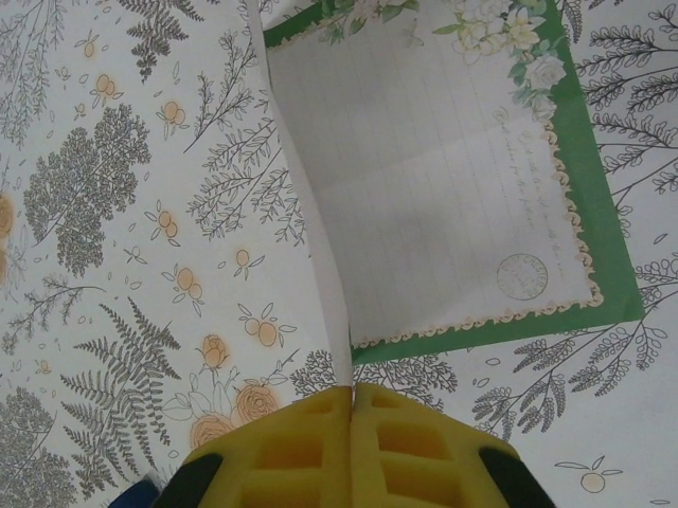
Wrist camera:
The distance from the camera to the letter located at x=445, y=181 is 17 cm.
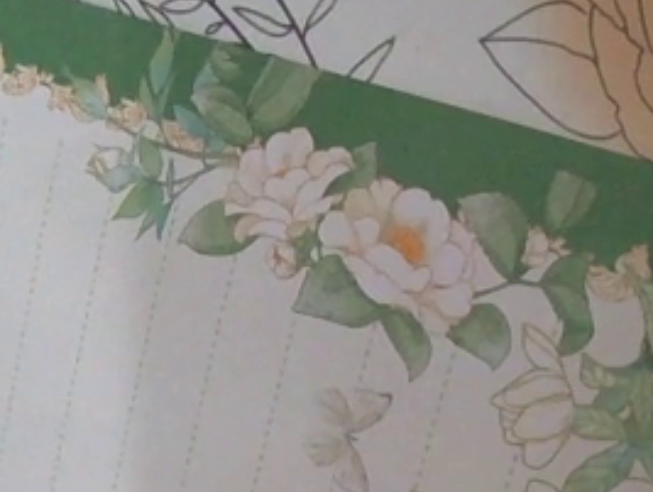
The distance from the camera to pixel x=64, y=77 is 12 cm.
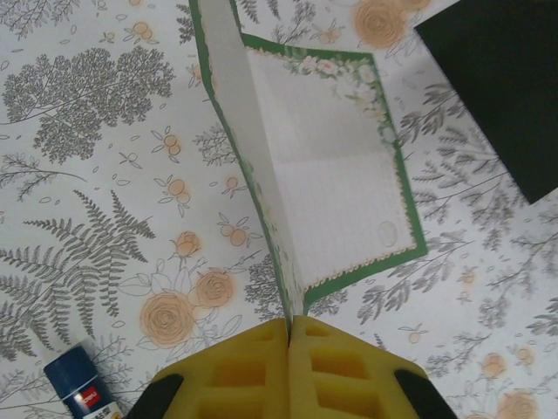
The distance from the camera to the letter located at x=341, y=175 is 26 cm.
